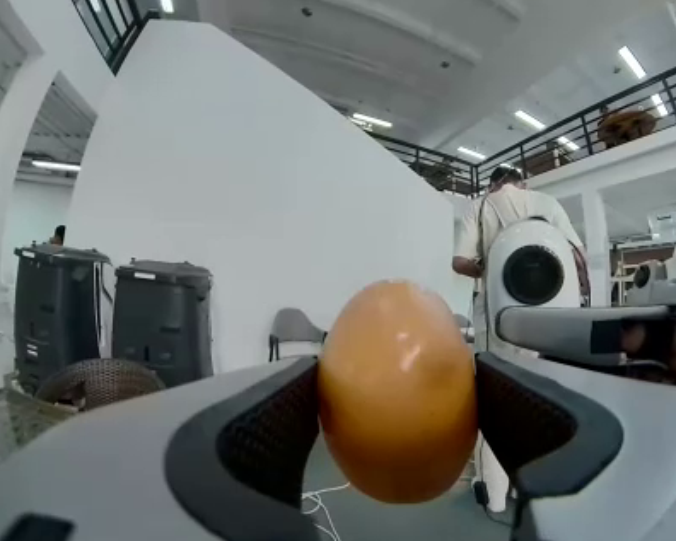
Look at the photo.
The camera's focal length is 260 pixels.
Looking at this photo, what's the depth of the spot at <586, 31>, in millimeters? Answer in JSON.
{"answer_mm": 1939}
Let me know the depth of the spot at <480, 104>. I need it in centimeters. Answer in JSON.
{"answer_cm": 465.7}
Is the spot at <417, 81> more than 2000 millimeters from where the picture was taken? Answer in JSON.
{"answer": true}
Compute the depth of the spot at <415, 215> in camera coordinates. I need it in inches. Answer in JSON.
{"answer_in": 101.8}
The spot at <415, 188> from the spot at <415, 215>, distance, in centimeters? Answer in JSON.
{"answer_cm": 30.9}
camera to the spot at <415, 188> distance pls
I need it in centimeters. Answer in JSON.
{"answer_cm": 258.7}
